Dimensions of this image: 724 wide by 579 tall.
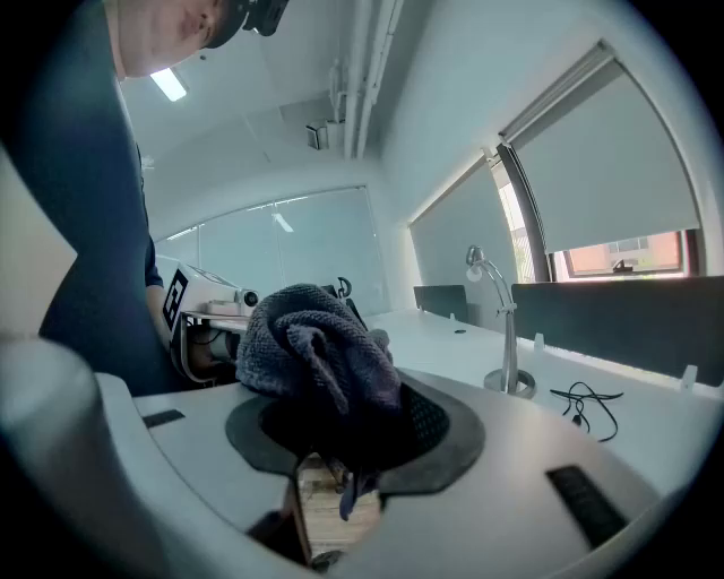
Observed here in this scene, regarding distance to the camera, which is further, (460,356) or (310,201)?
(310,201)

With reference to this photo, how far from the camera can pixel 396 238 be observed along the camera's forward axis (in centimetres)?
193.9

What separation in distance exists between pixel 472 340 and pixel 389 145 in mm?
2099

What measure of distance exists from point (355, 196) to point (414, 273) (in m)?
1.158

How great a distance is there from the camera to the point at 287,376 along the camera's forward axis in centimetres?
6.8

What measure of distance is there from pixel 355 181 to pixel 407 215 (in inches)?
31.14

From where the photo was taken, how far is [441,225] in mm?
1308

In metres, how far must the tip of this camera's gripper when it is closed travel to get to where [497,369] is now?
0.644

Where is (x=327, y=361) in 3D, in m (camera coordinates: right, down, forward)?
(-0.016, 0.035, 0.076)

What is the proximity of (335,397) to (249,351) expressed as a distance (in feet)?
0.149

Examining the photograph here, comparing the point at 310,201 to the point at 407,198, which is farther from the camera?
the point at 310,201

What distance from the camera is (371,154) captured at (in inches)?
74.83

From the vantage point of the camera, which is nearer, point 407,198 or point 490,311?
point 490,311

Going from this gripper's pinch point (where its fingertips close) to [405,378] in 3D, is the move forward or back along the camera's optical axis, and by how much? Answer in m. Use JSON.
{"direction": "back", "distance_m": 0.023}

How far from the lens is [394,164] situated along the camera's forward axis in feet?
5.393

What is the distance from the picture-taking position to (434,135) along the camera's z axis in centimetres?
91.7

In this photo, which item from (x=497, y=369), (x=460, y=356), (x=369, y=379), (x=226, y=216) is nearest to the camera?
(x=369, y=379)

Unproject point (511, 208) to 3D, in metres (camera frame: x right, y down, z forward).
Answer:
(0.829, -0.436, 0.712)

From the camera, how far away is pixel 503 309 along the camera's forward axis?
350 millimetres

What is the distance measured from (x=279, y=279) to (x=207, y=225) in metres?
1.373

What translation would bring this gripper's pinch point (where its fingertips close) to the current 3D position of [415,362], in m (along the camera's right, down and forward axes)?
(0.241, 0.272, 0.579)

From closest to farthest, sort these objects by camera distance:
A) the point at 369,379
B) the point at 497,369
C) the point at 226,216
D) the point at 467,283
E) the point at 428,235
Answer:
the point at 369,379, the point at 497,369, the point at 467,283, the point at 428,235, the point at 226,216

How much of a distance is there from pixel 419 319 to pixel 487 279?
61.6 centimetres

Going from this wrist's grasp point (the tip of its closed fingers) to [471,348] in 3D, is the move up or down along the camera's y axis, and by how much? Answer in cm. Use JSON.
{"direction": "down", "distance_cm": 22.4}

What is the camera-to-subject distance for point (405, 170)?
145.6 cm

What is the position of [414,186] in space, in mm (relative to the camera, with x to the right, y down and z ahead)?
(486, -930, 1394)

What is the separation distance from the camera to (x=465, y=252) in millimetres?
1098
